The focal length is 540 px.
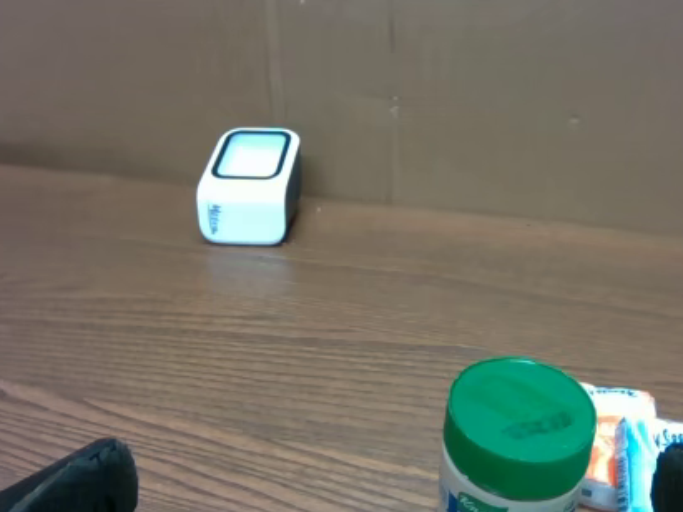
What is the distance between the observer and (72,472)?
3.24 inches

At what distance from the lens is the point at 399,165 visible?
2.043 feet

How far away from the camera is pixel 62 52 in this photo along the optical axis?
0.732 meters

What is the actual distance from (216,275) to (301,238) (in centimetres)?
10.2

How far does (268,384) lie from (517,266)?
0.863ft

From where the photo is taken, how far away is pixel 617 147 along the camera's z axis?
0.526 meters

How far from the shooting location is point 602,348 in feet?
1.270

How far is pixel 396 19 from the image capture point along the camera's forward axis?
1.821ft

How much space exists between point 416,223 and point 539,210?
13.8 centimetres

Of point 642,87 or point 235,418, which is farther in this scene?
point 642,87

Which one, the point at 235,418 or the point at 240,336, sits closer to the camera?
the point at 235,418

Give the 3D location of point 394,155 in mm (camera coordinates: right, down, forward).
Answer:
(62, -115, 620)

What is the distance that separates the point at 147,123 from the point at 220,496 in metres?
0.559

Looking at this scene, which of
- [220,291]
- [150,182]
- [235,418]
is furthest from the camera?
[150,182]

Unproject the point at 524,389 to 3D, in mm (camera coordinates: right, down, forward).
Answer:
(83, 61, 236)

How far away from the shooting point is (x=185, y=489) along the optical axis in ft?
0.991

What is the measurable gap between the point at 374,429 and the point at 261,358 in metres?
0.109

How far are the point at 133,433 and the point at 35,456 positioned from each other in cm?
5.3

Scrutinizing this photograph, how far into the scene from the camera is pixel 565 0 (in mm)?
489

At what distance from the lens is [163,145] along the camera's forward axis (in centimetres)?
73.6

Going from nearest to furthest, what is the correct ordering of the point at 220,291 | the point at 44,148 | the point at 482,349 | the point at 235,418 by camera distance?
the point at 235,418, the point at 482,349, the point at 220,291, the point at 44,148

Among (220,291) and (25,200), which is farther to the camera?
(25,200)

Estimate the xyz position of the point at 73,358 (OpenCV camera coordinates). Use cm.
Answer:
(-19.4, 7.5, 41.3)
